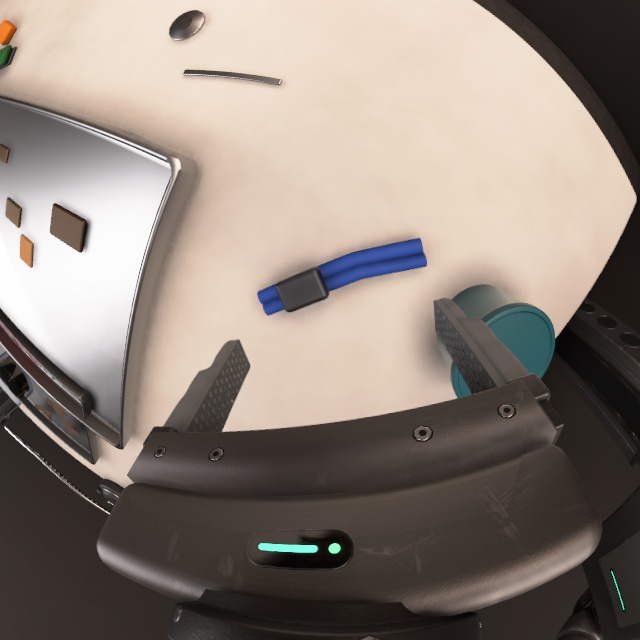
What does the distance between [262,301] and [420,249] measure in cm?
17.4

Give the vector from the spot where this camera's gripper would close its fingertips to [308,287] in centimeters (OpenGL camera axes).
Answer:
(-2.0, 4.1, -11.9)

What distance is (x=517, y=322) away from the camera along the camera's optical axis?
214 mm

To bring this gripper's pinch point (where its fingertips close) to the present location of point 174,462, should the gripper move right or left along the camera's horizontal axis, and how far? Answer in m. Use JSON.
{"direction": "left", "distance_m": 0.048}

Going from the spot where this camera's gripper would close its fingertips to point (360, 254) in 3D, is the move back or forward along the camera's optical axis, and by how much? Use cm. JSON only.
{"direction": "forward", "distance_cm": 11.6}

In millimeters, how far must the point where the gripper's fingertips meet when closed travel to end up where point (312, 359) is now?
196

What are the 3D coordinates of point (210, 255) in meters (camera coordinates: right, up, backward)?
(-0.124, 0.073, -0.292)

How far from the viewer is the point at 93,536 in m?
0.735

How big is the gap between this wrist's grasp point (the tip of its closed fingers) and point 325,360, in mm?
195

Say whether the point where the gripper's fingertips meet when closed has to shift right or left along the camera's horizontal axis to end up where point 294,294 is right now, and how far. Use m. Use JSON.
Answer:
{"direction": "left", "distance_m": 0.035}

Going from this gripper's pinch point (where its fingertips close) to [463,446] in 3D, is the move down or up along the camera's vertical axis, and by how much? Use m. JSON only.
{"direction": "down", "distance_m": 0.017}

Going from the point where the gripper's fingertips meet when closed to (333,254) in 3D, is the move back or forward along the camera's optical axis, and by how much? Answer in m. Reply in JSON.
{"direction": "forward", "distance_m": 0.132}

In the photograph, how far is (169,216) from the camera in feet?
0.792

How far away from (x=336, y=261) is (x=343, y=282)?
0.022 m

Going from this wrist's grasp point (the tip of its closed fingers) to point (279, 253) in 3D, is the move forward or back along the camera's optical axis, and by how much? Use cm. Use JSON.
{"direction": "forward", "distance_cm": 13.5}

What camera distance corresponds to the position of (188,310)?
324mm

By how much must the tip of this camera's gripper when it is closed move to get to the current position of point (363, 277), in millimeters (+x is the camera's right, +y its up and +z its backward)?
(35, 52, -124)

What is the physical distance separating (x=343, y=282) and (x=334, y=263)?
0.070ft

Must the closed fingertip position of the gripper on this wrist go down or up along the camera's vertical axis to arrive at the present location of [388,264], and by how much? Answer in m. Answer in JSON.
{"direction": "up", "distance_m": 0.065}

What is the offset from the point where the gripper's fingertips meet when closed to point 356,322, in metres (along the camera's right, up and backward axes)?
(0.033, 0.006, -0.165)
